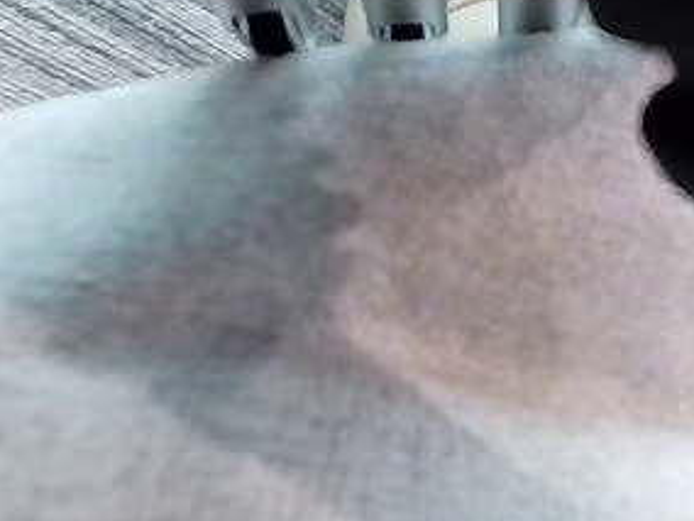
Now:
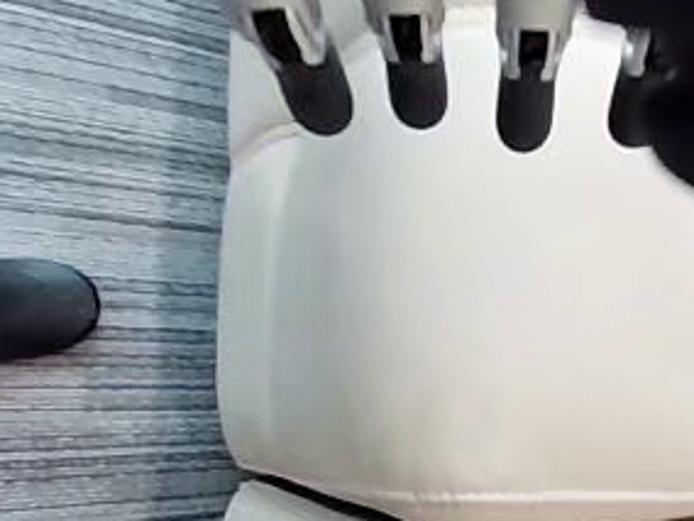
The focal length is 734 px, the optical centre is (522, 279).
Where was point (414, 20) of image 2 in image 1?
on the gripper
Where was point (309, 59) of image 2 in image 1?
on the gripper
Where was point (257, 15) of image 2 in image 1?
on the gripper
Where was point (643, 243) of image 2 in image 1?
out of view
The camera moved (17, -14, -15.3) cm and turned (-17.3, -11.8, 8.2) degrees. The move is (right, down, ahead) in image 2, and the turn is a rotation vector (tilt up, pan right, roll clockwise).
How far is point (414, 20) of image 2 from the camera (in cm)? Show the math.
Same point in image 1: it moves with the camera, so can't triangulate
Depth by eye ≈ 14.0 cm
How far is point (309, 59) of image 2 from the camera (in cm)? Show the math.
Same point in image 1: it moves with the camera, so can't triangulate
Depth by eye ≈ 14.6 cm
